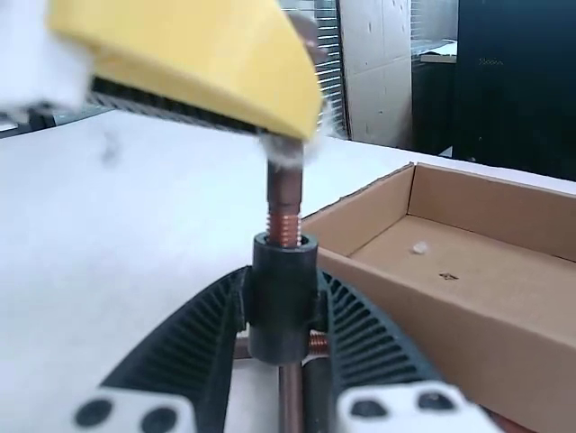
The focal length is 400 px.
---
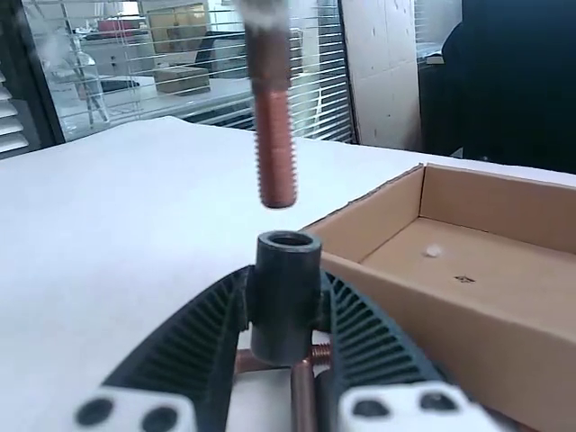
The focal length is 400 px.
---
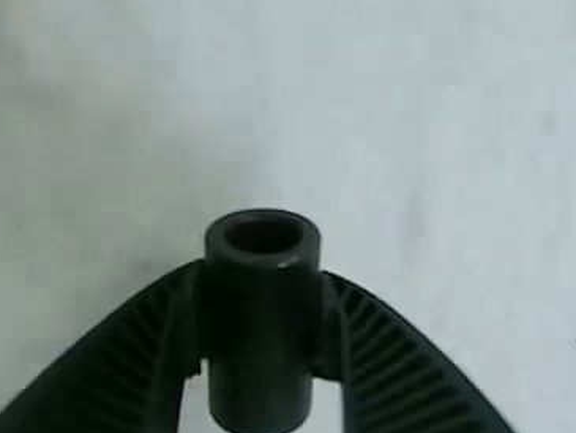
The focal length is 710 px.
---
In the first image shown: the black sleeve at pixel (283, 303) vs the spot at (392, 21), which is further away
the spot at (392, 21)
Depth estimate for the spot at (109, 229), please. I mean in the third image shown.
5.9 in
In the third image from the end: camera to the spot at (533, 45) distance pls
23.2 in
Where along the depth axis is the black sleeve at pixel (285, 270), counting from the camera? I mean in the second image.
4.6 in
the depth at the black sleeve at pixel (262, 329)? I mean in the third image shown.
4.6 in
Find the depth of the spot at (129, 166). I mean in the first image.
17.7 in
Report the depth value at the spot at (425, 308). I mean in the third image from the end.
6.4 in
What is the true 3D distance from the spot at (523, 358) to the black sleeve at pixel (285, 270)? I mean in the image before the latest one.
3.7 in
